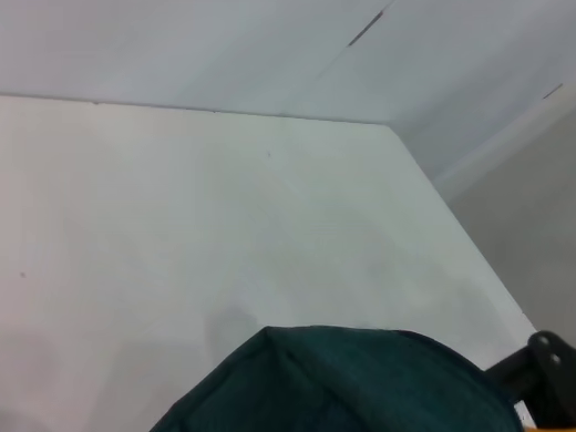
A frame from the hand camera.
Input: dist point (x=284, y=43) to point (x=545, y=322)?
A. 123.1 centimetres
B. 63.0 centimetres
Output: A
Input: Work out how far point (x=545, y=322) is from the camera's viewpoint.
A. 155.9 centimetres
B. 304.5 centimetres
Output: A
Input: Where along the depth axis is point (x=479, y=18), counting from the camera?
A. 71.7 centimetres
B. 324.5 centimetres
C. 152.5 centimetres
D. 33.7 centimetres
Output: A
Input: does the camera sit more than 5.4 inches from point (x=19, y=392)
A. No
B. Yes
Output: B
